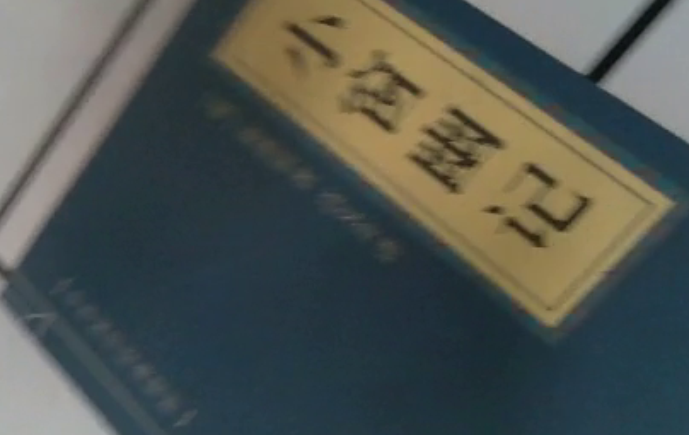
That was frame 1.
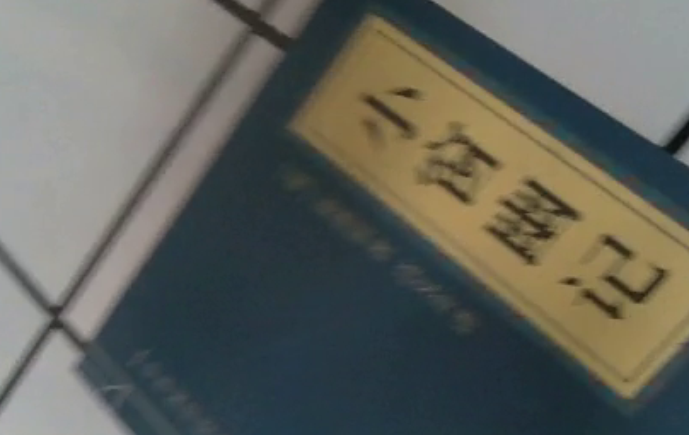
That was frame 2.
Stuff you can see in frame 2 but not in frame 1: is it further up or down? up
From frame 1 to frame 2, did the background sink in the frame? yes
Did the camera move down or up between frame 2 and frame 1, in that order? down
